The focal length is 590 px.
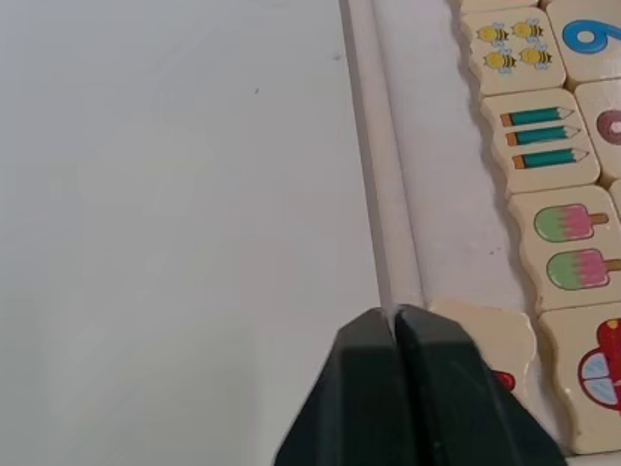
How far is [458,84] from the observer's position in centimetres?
19.4

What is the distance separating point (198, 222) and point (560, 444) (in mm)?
119

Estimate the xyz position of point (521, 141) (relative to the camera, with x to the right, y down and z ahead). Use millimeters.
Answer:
(64, -28, 178)

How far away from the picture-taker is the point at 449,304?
158mm

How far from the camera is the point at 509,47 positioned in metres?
0.196

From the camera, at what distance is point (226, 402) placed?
15.5 centimetres

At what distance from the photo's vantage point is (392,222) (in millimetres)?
173

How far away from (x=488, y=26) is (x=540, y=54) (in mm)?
21

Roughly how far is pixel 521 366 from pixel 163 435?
0.310 ft

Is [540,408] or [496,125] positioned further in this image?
[496,125]

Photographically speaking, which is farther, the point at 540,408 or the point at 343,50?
the point at 343,50

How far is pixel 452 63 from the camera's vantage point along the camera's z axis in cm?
19.8

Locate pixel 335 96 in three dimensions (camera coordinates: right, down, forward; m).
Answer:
(0.009, -0.045, 0.200)

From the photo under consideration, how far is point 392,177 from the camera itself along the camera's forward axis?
0.592 ft

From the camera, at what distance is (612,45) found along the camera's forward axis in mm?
191

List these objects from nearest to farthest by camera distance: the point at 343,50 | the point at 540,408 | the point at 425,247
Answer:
the point at 540,408 < the point at 425,247 < the point at 343,50

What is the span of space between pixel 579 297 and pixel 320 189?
81 mm

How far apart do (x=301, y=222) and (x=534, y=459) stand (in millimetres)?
122

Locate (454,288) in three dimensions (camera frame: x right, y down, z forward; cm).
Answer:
(4.0, 1.5, 16.1)

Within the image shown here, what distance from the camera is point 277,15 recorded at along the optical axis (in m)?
0.223

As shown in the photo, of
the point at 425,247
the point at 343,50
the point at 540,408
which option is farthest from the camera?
the point at 343,50

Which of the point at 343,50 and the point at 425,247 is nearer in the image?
the point at 425,247

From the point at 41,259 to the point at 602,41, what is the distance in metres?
0.194
